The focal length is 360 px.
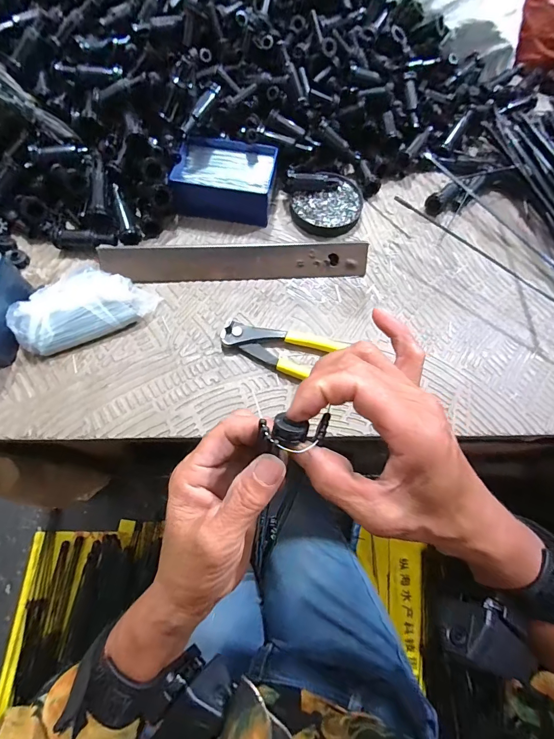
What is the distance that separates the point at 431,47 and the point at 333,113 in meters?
0.194

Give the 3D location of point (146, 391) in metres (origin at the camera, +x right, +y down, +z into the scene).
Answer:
(-0.126, 0.021, 0.345)

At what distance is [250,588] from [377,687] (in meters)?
0.179

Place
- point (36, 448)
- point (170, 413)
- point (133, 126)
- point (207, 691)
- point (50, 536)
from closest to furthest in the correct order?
point (207, 691), point (170, 413), point (133, 126), point (36, 448), point (50, 536)

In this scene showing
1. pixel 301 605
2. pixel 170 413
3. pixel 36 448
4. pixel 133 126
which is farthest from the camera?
pixel 36 448

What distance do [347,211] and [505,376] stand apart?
0.253 metres

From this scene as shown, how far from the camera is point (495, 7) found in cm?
47.4

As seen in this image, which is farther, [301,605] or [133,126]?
[301,605]

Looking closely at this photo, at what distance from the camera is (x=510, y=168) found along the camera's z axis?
0.433 meters

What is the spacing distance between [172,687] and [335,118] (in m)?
0.576

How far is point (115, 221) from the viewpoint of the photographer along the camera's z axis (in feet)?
1.317

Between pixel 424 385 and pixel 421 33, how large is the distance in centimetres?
48.3

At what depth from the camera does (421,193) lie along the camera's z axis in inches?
17.99

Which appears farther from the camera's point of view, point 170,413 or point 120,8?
point 120,8

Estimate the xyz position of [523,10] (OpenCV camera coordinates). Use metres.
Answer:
(0.343, -0.499, 0.499)

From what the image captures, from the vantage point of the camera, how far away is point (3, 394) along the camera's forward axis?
0.341 metres

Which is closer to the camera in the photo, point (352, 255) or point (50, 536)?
point (352, 255)

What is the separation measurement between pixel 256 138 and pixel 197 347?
24.6 cm

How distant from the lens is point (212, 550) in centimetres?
18.5

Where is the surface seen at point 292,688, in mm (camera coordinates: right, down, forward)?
(16, 324, 364)

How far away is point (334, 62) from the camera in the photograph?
17.17 inches

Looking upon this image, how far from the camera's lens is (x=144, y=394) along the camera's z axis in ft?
1.127

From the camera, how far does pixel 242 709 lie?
0.702 feet
